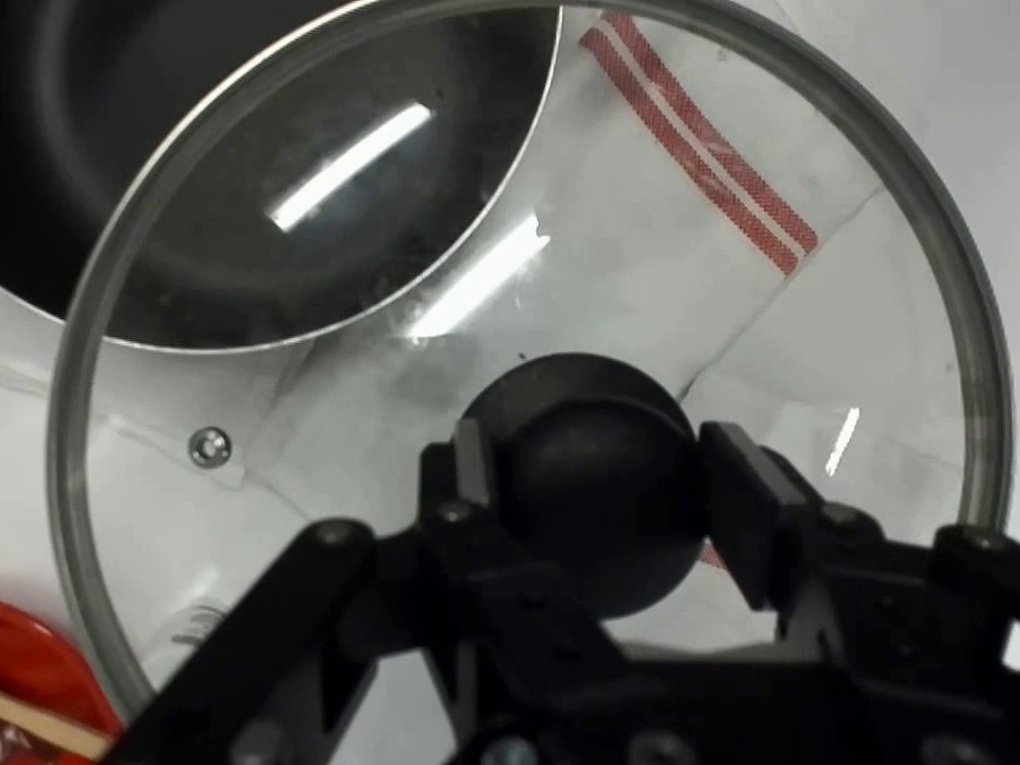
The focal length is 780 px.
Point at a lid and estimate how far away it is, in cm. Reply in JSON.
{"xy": [677, 240], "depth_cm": 38.6}
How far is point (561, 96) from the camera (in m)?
0.38
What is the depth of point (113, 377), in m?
0.38
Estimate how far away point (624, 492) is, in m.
0.16
